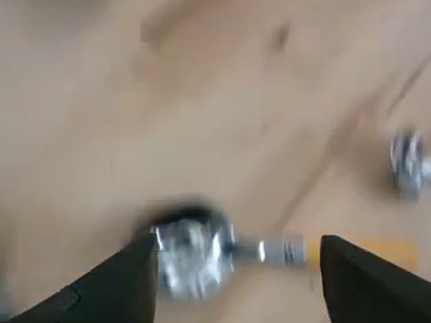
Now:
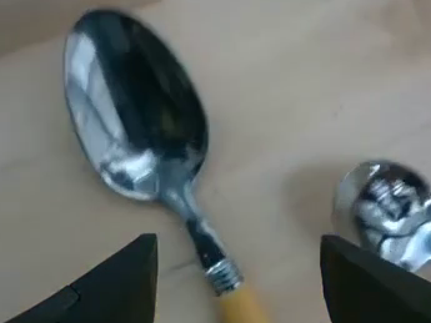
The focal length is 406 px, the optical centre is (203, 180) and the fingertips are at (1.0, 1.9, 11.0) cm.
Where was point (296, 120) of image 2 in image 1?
[78, 185]
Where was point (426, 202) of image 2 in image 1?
[205, 222]
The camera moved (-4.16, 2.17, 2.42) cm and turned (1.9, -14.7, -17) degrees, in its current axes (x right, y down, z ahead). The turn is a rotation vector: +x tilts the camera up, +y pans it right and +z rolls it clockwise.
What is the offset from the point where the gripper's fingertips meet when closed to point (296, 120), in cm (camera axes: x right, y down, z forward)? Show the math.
In image 1: (78, 185)
Lens distortion: small
Corrected for the turn = (78, 185) rotated by (-1.9, 14.7, 17) degrees = (186, 178)
Disparity in x = 186 - 296 = -110 px
Pixels from centre = 186 - 203 = -17 px
Depth = (focal length * move right - pixels from centre * move ahead) / disparity = (406 * (-4.16) - (-17) * 2.42) / (-110) = (-1688.96 - (-41.14)) / (-110) = -1647.82 / (-110) = 15.0 cm
Right of the camera = (x - centre x) * depth / focal length = (296 - 203) * 15.0 / 406 = 3.4 cm
Down from the camera = (y - centre y) * depth / focal length = (120 - 180) * 15.0 / 406 = -2.2 cm
Offset = (right, down, depth) - fingertips = (3.4, -2.2, 15.0) - (1.0, 1.9, 11.0) = (2.4, -4.1, 4.0) cm
If I closed now, would that point be between the fingertips? no
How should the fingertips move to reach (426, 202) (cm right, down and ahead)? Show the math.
In image 1: (205, 222)
Lens distortion: small
Corrected for the turn = (205, 222) rotated by (-1.9, 14.7, 17) degrees = (295, 252)
Disparity in x = 295 - 426 = -131 px
Pixels from centre = 295 - 203 = 92 px
Depth = (focal length * move right - pixels from centre * move ahead) / disparity = (406 * (-4.16) - 92 * 2.42) / (-131) = (-1688.96 - 222.64) / (-131) = -1911.6 / (-131) = 14.6 cm
Right of the camera = (x - centre x) * depth / focal length = (426 - 203) * 14.6 / 406 = 8.0 cm
Down from the camera = (y - centre y) * depth / focal length = (202 - 180) * 14.6 / 406 = 0.8 cm
Offset = (right, down, depth) - fingertips = (8.0, 0.8, 14.6) - (1.0, 1.9, 11.0) = (7.0, -1.1, 3.6) cm
If I closed now, would that point be between the fingertips? no
